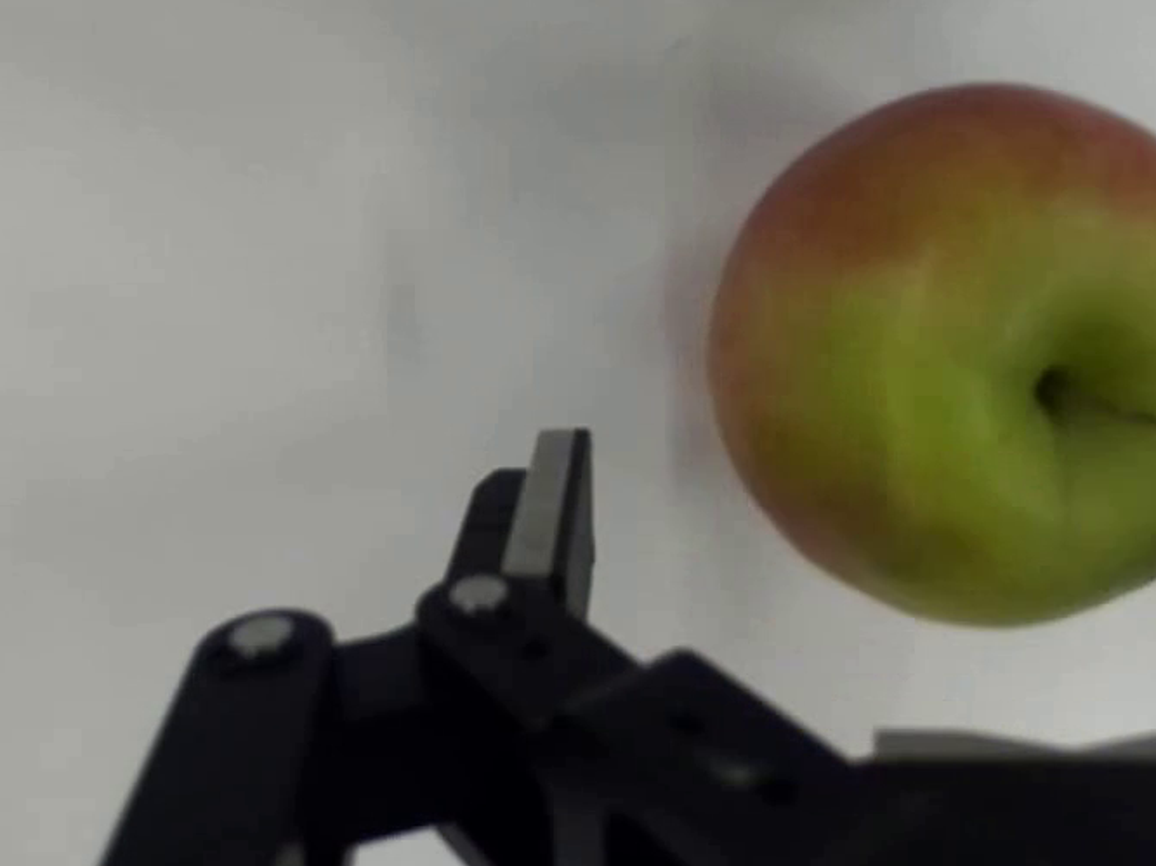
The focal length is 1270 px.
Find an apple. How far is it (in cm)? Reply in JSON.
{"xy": [997, 320], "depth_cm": 14.2}
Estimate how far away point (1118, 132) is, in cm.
15.1
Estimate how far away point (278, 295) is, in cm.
18.5
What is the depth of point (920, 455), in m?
0.142
